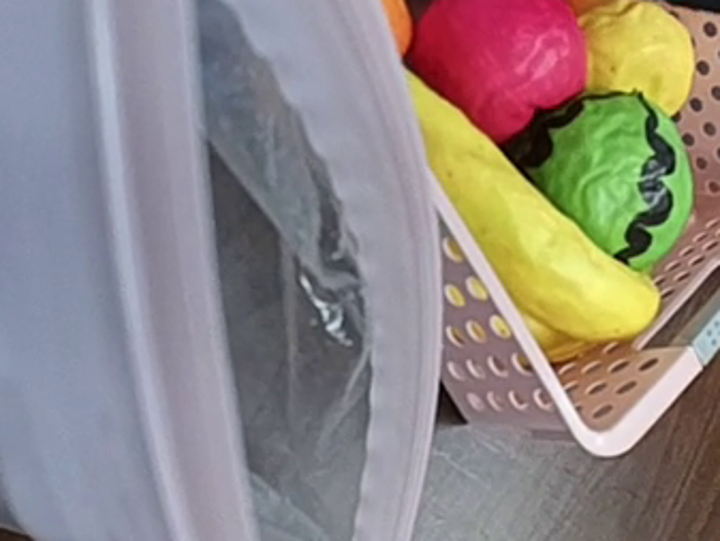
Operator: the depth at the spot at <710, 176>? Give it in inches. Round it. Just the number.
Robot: 14
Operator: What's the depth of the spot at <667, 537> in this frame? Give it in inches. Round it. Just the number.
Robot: 13
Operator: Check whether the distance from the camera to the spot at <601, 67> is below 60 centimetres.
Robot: yes
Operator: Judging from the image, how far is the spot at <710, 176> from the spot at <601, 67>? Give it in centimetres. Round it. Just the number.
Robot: 10
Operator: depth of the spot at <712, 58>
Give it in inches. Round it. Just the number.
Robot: 13
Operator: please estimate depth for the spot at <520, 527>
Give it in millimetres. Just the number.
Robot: 298
